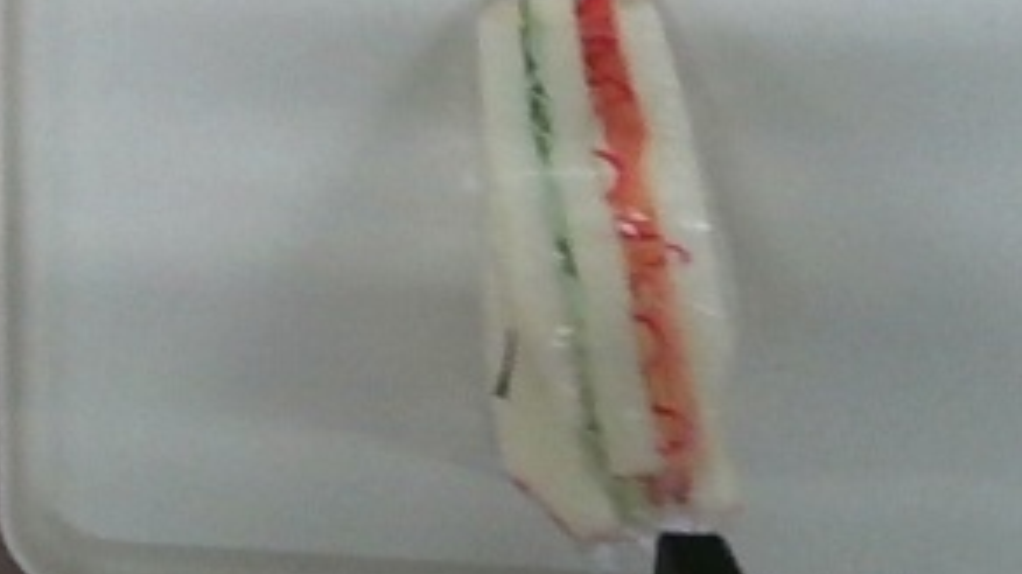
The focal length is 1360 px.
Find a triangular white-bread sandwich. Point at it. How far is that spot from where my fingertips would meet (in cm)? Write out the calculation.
Where the fingertips would meet: pixel (265, 547), depth ≈ 16.3 cm
Triangular white-bread sandwich: pixel (610, 288), depth ≈ 33.3 cm
Forward = object depth - fingertip depth = 33.3 - 16.3 = 17.0 cm
Right of the fingertips ≈ 7.2 cm
Down from the fingertips ≈ -0.9 cm
Total distance = √(forward² + right² + down²) = √(17.0² + 7.2² + (-0.9)²) = 18.5 cm
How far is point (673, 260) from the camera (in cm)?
33.4
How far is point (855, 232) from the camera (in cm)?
39.0
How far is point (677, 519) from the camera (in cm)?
34.7
